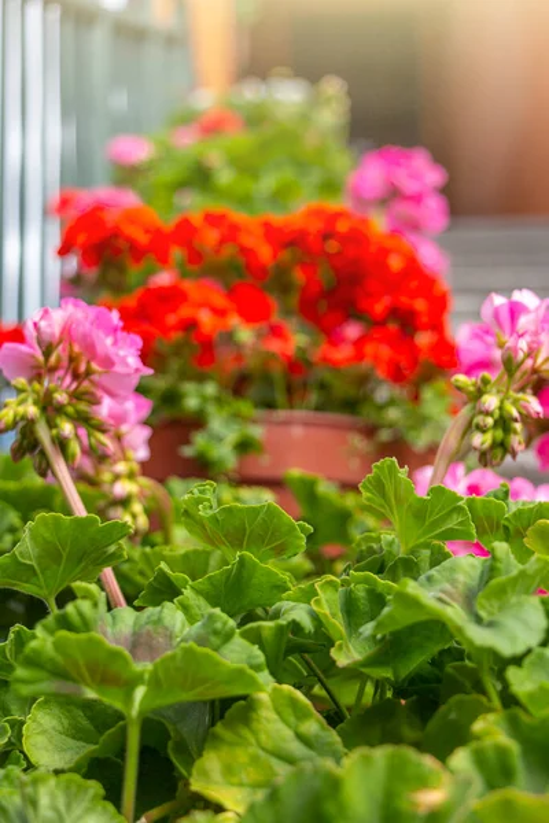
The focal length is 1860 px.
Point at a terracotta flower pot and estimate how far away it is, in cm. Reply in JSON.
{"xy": [290, 451], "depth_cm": 203.9}
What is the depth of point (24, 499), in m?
1.477
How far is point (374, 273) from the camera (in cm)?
212.9
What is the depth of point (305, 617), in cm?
116.8
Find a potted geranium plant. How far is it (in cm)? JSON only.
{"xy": [277, 339], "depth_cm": 210.5}
